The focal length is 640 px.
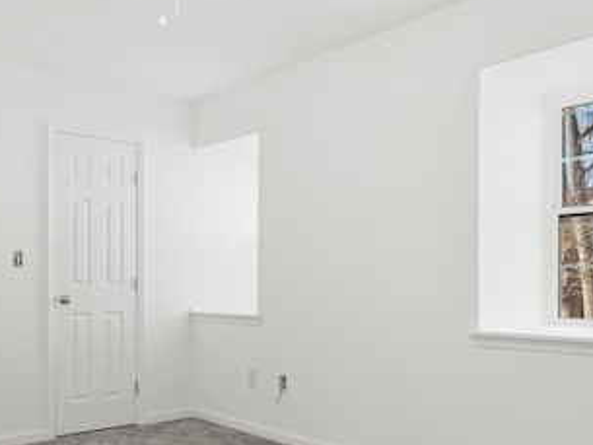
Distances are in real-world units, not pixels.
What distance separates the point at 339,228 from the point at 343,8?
4.22 ft

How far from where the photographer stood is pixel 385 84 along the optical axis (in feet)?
12.4

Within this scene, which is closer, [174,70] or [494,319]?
[494,319]

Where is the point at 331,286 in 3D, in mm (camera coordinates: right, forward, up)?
(210, 4003, -407)

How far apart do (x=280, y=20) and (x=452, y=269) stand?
165 centimetres

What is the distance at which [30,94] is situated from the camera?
429cm

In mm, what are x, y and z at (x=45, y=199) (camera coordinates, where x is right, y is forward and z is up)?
(-1741, 4296, 159)

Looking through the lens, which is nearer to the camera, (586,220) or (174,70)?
(586,220)

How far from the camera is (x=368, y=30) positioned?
12.4 ft

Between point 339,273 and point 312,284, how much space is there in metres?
0.25

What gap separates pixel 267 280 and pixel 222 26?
68.3 inches

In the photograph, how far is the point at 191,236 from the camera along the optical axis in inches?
201

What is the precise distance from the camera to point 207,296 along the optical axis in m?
5.20

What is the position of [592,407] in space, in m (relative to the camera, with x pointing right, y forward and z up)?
(1.27, 2.83, -0.81)

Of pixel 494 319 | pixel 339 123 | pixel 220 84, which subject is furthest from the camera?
pixel 220 84

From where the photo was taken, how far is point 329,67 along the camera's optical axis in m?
4.11

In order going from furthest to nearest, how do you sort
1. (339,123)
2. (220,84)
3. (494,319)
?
(220,84) > (339,123) > (494,319)

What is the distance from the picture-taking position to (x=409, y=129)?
3639 millimetres

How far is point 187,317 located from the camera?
505cm

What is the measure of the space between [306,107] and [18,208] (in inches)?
80.5

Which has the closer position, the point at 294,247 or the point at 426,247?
the point at 426,247

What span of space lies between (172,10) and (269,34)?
619mm

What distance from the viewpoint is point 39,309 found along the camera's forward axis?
421 cm
